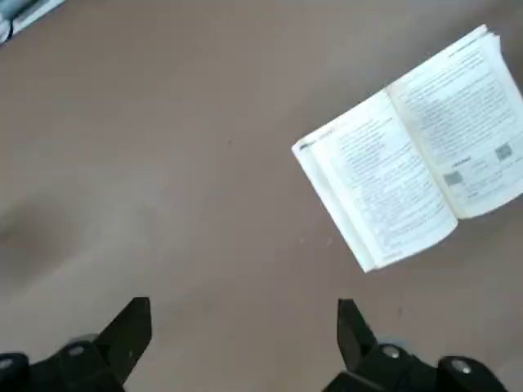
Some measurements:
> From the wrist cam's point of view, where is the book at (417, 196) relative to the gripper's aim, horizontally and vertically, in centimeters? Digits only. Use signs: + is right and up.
[23.0, 1.7]
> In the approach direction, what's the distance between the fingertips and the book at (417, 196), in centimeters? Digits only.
31.9
